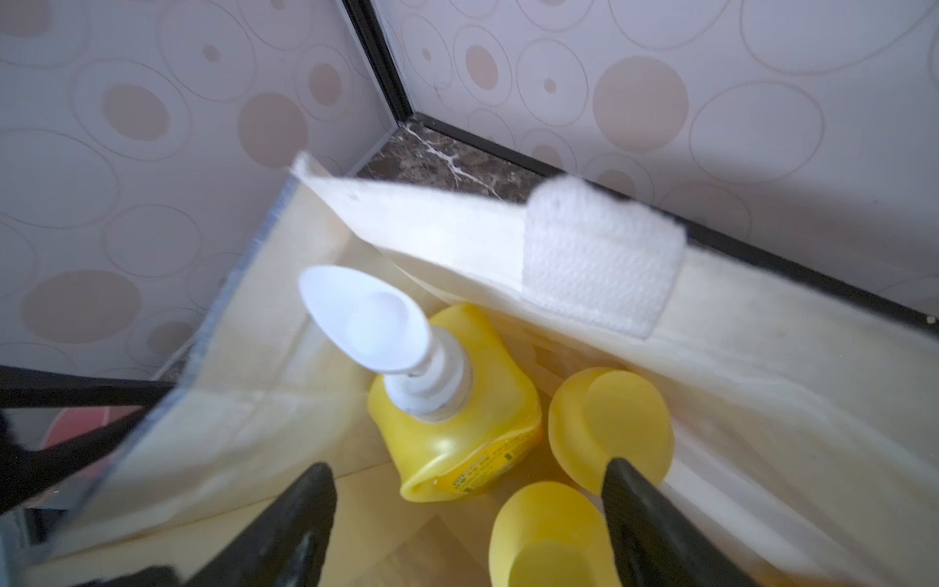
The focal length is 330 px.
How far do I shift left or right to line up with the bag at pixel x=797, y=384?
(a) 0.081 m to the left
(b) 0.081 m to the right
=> (b) 0.081 m to the right
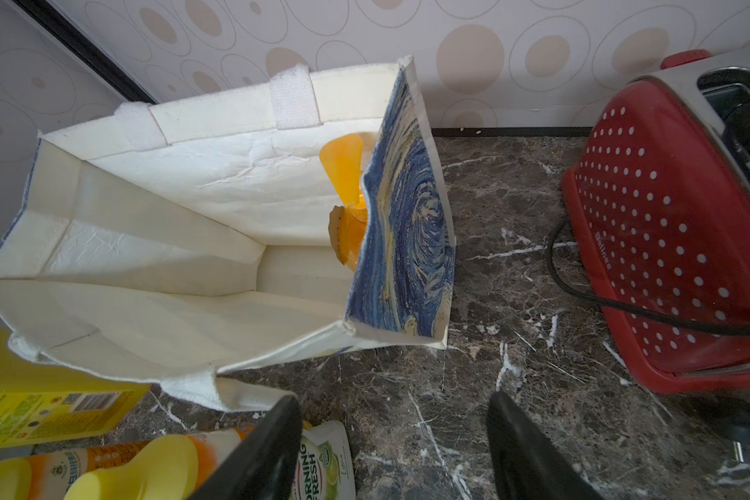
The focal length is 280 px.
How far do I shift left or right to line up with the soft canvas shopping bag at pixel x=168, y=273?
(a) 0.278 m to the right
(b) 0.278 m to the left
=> (b) 0.278 m to the left
